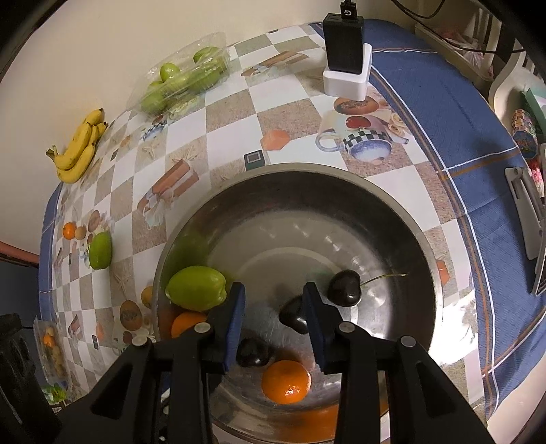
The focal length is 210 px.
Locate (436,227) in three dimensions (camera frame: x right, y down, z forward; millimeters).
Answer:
(143, -6, 141)

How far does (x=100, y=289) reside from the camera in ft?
0.780

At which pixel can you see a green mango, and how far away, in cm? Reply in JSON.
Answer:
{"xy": [195, 289], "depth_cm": 15.6}

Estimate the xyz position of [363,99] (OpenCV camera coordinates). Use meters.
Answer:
(0.105, -0.155, 0.186)

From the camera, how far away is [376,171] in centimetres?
16.7

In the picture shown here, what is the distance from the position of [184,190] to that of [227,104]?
0.430ft

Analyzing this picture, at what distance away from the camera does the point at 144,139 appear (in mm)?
274

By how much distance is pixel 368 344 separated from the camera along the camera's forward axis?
0.063 metres

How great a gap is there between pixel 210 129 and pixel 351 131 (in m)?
0.168

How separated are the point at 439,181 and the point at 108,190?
465 mm

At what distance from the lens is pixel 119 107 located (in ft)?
1.110

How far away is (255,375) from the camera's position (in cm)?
15.7

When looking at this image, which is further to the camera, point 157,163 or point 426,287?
point 157,163

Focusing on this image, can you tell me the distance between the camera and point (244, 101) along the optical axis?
0.756ft

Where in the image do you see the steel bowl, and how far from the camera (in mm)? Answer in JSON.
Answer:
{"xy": [403, 219], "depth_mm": 123}

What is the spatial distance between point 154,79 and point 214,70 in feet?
0.533

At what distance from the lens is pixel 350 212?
0.511ft

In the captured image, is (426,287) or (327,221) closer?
(426,287)

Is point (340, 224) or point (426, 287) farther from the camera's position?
point (340, 224)

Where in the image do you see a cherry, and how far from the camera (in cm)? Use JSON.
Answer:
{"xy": [294, 315], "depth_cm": 14.0}
